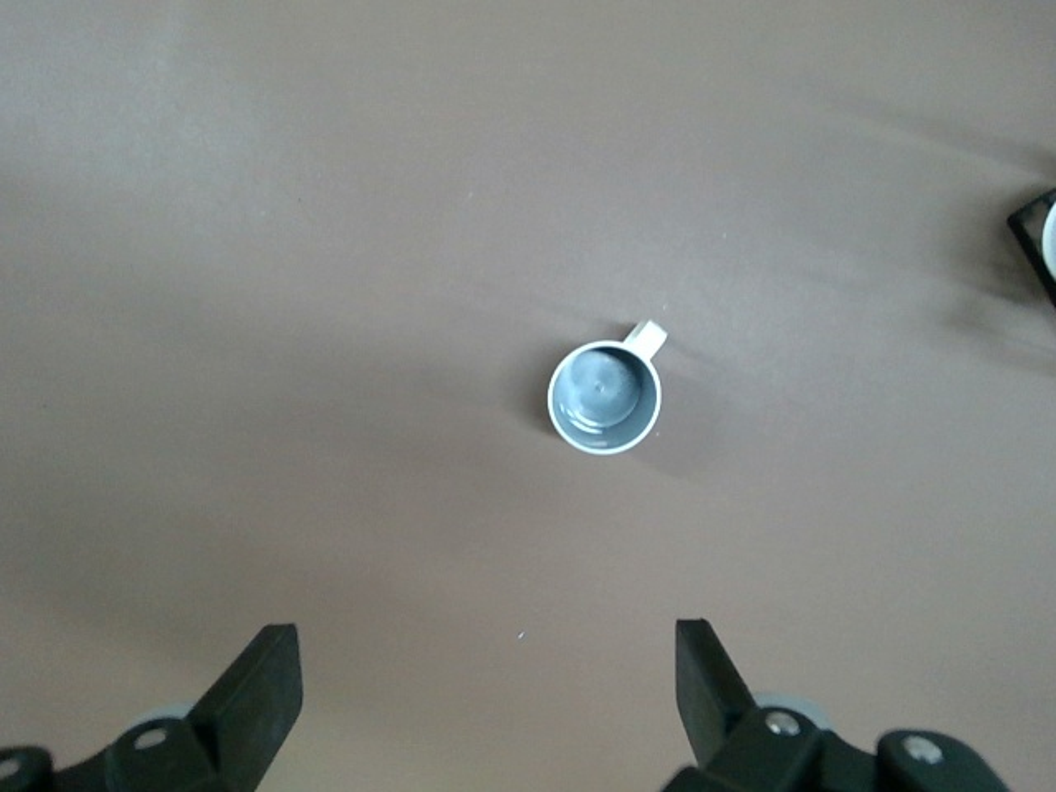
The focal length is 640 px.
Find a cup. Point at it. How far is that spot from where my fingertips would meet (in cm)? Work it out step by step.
Where the fingertips would meet: pixel (490, 631), depth ≈ 16.4 cm
Cup: pixel (603, 396), depth ≈ 55.4 cm
Forward = object depth - fingertip depth = 55.4 - 16.4 = 39.0 cm
Right of the fingertips ≈ 7.2 cm
Down from the fingertips ≈ -6.1 cm
Straight-line distance = √(forward² + right² + down²) = √(39.0² + 7.2² + (-6.1)²) = 40.1 cm
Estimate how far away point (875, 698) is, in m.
0.576
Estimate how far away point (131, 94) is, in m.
0.564
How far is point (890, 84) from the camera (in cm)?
52.3
